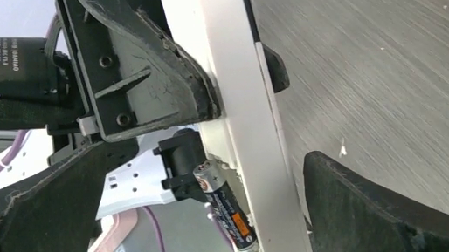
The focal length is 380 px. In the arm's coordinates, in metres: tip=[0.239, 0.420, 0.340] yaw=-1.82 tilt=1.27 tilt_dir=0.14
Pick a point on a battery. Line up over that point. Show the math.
Battery: pixel (231, 215)
Spot straight below the gripper: (208, 155)
Error right in the image ≈ 0.005 m
Error up in the image ≈ -0.024 m
Image right, in the arm's axes = (cos(yaw), sin(yaw)) = (cos(-1.82), sin(-1.82)) = (-0.247, -0.969)
Image up, in the arm's axes = (-sin(yaw), cos(yaw)) = (0.969, -0.247)
Move = error right × image right + error up × image up = 0.005 × (-0.247, -0.969) + (-0.024) × (0.969, -0.247) = (-0.024, 0.001) m
Target = tip + move = (0.239, 0.420) + (-0.024, 0.001) = (0.215, 0.421) m
Length of the move = √((-0.024)² + 0.001²) = 0.024 m
Already lined up (within 0.02 m)? 0.024 ≥ 0.02, so no
